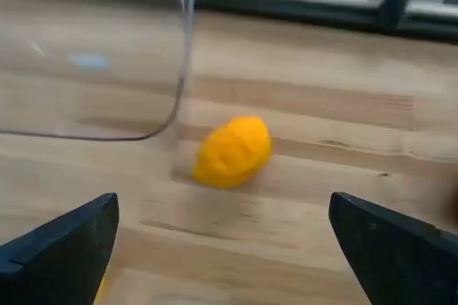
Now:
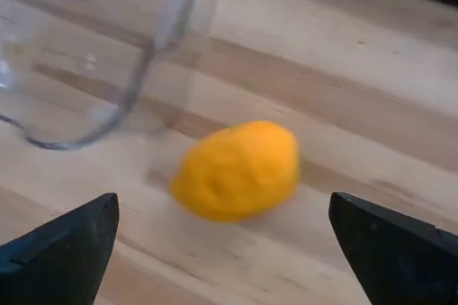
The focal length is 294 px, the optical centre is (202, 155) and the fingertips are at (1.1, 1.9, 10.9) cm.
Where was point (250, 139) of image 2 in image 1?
[239, 125]
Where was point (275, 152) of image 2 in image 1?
[256, 129]
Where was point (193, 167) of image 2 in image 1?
[208, 152]
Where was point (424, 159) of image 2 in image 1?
[348, 120]
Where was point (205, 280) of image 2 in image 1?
[231, 238]
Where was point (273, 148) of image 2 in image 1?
[254, 127]
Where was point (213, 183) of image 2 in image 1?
[223, 156]
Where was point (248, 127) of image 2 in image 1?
[235, 121]
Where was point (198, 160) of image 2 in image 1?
[210, 146]
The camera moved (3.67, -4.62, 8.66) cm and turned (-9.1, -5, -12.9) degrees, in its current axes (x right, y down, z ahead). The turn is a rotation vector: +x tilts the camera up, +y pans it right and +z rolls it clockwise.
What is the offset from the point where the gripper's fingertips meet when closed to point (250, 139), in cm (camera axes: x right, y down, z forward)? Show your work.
Same point in image 1: (239, 125)
Lens distortion: small
Without the rotation = (239, 125) rotated by (9.1, 5, 12.9) degrees = (278, 89)
Shift in y = 89 − 139 = -50 px
Pixels from centre = 89 − 155 = -66 px
Depth = (focal length × move down − pixels from centre × move ahead) ÷ shift = (294 × (-4.62) − (-66) × 8.66) ÷ (-50) = (-1358.28 − (-571.56)) ÷ (-50) = -786.72 ÷ (-50) = 15.7 cm
Right of the camera = (x − centre x) × depth ÷ focal length = (250 − 202) × 15.7 ÷ 294 = 2.6 cm
Down from the camera = (y − centre y) × depth ÷ focal length = (139 − 155) × 15.7 ÷ 294 = -0.9 cm
From the fingertips = (right, down, depth) − fingertips = (2.6, -0.9, 15.7) − (1.1, 1.9, 10.9) = (1.5, -2.8, 4.8) cm
Between the fingers? no
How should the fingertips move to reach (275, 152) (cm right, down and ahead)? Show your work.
Same point in image 1: (256, 129)
Lens distortion: small
Without the rotation = (256, 129) rotated by (9.1, 5, 12.9) degrees = (295, 97)
Shift in y = 97 − 152 = -55 px
Pixels from centre = 97 − 155 = -58 px
Depth = (focal length × move down − pixels from centre × move ahead) ÷ shift = (294 × (-4.62) − (-58) × 8.66) ÷ (-55) = (-1358.28 − (-502.28)) ÷ (-55) = -856 ÷ (-55) = 15.6 cm
Right of the camera = (x − centre x) × depth ÷ focal length = (275 − 202) × 15.6 ÷ 294 = 3.9 cm
Down from the camera = (y − centre y) × depth ÷ focal length = (152 − 155) × 15.6 ÷ 294 = -0.2 cm
From the fingertips = (right, down, depth) − fingertips = (3.9, -0.2, 15.6) − (1.1, 1.9, 10.9) = (2.8, -2.1, 4.7) cm
Between the fingers? no
